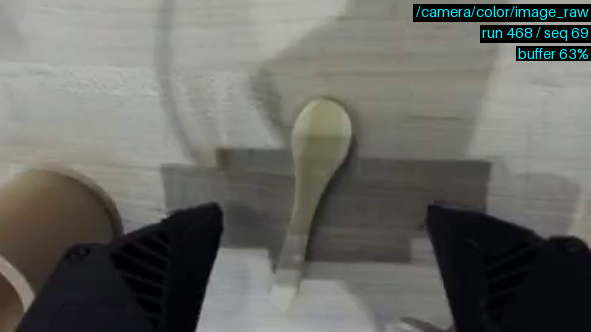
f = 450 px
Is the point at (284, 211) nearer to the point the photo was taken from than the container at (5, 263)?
No.
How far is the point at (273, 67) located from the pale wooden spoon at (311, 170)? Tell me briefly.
roughly 5 cm
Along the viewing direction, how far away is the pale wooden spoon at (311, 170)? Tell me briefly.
About 20 cm.
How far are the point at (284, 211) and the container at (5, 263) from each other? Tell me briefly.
Approximately 11 cm.
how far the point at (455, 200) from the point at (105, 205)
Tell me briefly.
Roughly 17 cm.
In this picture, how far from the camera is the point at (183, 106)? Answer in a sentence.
It's roughly 20 cm from the lens.
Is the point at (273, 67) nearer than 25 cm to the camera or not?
Yes.
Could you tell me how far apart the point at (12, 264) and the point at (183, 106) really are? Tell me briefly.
Around 9 cm.
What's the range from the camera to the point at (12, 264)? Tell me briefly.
About 17 cm.
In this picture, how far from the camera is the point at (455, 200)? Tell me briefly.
20 cm from the camera.
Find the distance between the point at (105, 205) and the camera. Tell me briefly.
Somewhere near 22 cm.
